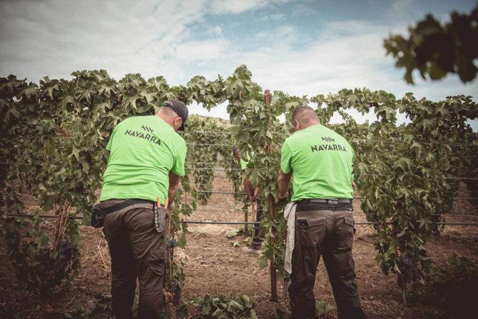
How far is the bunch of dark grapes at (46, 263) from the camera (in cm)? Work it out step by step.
Endpoints: (44, 247), (48, 276)
Physical size ≈ 37.7 cm
Size in the image = √((48 − 44)² + (276 − 247)²) = 29 px
Focal length ≈ 250 px
Distance = focal length × physical size ÷ size in the image = 250 × 37.7 ÷ 29 = 325.0 cm
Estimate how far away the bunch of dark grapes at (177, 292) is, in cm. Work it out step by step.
Endpoints: (177, 282), (176, 304)
Physical size ≈ 27.9 cm
Size in the image = √((177 − 176)² + (304 − 282)²) = 22 px
Distance = focal length × physical size ÷ size in the image = 250 × 27.9 ÷ 22 = 317.0 cm
